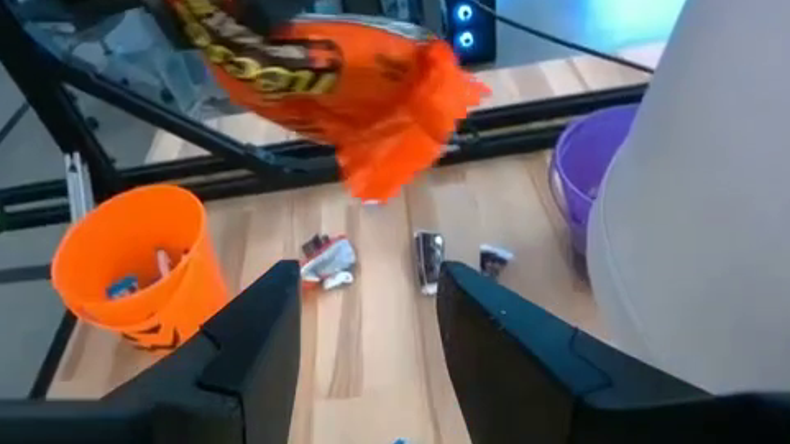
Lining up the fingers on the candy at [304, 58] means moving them 0.015 m to the left and 0.046 m up.
